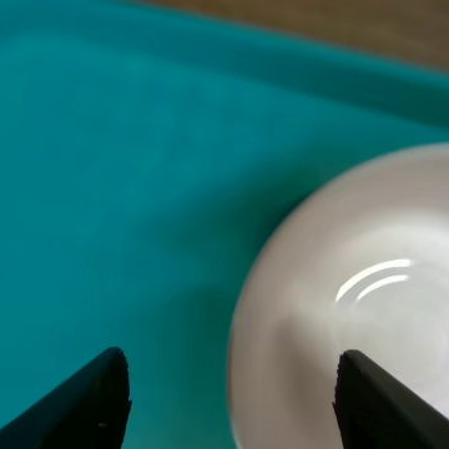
[request] Work out how far the gripper fingertips are from the teal tray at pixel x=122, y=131.
[reply] 113 mm
